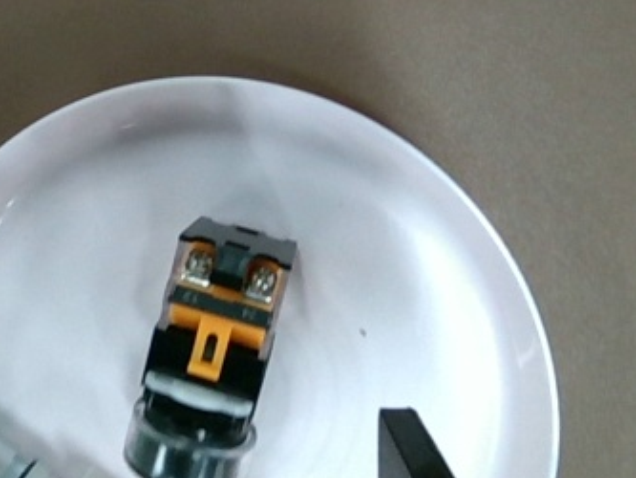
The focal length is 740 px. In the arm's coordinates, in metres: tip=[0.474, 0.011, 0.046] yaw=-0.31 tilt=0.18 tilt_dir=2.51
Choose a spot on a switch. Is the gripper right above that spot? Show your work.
Switch: pixel (214, 352)
Where the gripper would land: (173, 398)
Offset right in the picture ~ 0.010 m
Offset up in the picture ~ 0.012 m
Picture right, in the arm's axes = (cos(yaw), sin(yaw)) = (cos(-0.31), sin(-0.31)) = (0.952, -0.305)
Picture up, in the arm's axes = (-sin(yaw), cos(yaw)) = (0.305, 0.952)
Move = offset right * picture right + offset up * picture up = 0.010 * (0.952, -0.305) + 0.012 * (0.305, 0.952) = (0.013, 0.008) m
New position = tip + move = (0.474, 0.011) + (0.013, 0.008) = (0.487, 0.019) m
Distance to move = sqrt(0.013**2 + 0.008**2) = 0.015 m
Lined up (within 0.02 m)? 0.015 < 0.02, so yes
